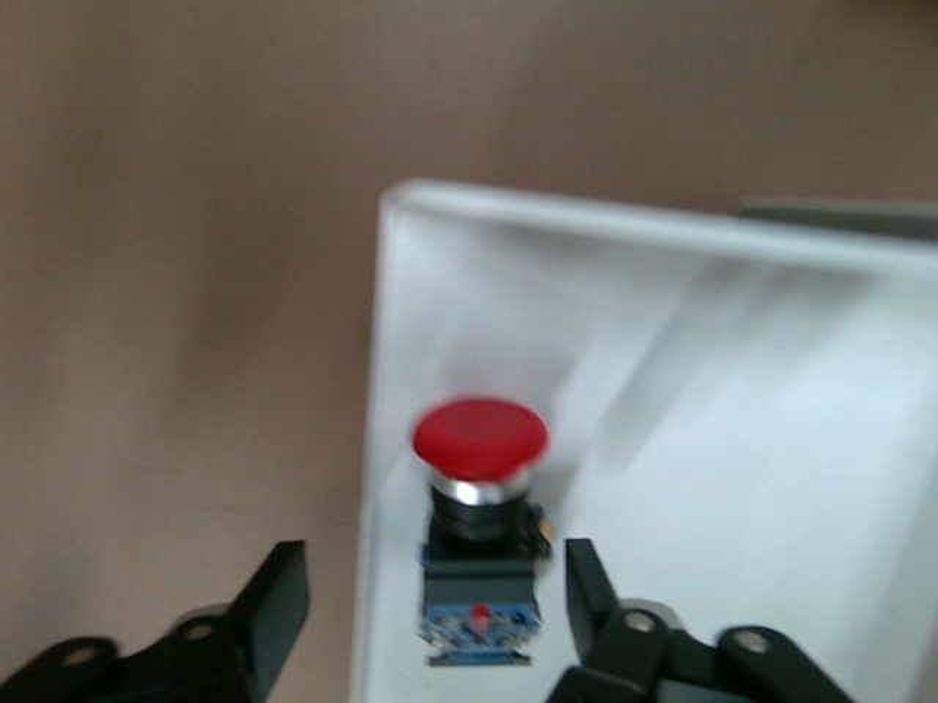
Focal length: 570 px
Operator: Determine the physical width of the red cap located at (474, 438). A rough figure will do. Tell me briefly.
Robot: Around 53 mm across.
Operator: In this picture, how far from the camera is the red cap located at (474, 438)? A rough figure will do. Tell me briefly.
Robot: Roughly 222 mm.
